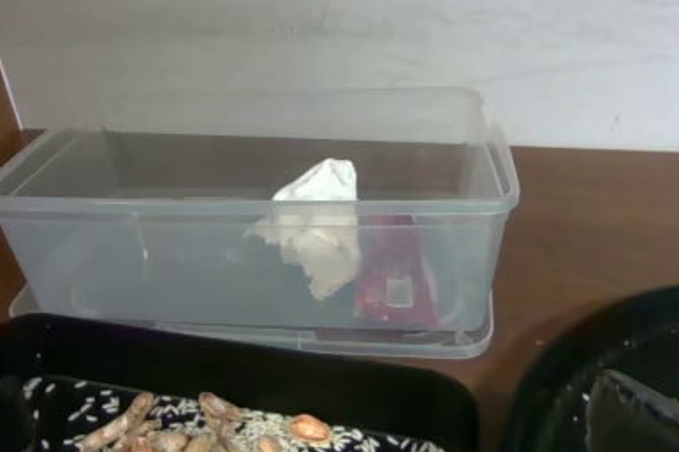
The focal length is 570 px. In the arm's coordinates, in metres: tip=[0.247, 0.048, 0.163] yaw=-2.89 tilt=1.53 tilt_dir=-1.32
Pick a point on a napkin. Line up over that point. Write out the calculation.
Napkin: pixel (315, 220)
Going straight down, the gripper lands: below the picture
Offset right in the picture ≈ -0.002 m
Offset up in the picture ≈ 0.192 m
Picture right, in the arm's axes = (cos(yaw), sin(yaw)) = (cos(-2.89), sin(-2.89)) = (-0.969, -0.249)
Picture up, in the arm's axes = (-sin(yaw), cos(yaw)) = (0.249, -0.969)
Move = offset right * picture right + offset up * picture up = -0.002 * (-0.969, -0.249) + 0.192 * (0.249, -0.969) = (0.050, -0.186) m
New position = tip + move = (0.247, 0.048) + (0.050, -0.186) = (0.297, -0.138) m
Length of the move = sqrt(0.050^2 + (-0.186)^2) = 0.193 m
Lined up to begin with (within 0.02 m)? 0.193 >= 0.02, so no
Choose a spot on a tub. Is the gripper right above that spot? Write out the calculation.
Tub: pixel (153, 238)
Going straight down, the gripper lands: below the picture
Offset right in the picture ≈ -0.088 m
Offset up in the picture ≈ 0.190 m
Picture right, in the arm's axes = (cos(yaw), sin(yaw)) = (cos(-2.89), sin(-2.89)) = (-0.969, -0.249)
Picture up, in the arm's axes = (-sin(yaw), cos(yaw)) = (0.249, -0.969)
Move = offset right * picture right + offset up * picture up = -0.088 * (-0.969, -0.249) + 0.190 * (0.249, -0.969) = (0.133, -0.162) m
New position = tip + move = (0.247, 0.048) + (0.133, -0.162) = (0.380, -0.114) m
Length of the move = sqrt(0.133^2 + (-0.162)^2) = 0.210 m
Lined up (within 0.02 m)? 0.210 >= 0.02, so no
